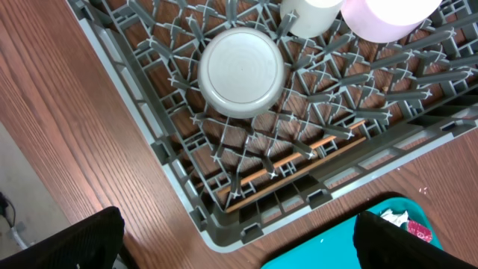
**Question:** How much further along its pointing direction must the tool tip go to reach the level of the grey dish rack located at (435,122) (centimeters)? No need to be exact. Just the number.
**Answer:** 23

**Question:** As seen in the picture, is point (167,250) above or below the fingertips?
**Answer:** below

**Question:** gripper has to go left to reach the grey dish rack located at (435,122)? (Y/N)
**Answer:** N

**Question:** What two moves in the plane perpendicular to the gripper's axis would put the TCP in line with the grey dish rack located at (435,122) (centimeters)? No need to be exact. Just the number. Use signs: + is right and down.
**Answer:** [27, 6]

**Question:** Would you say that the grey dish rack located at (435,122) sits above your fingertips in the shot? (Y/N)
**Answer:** Y

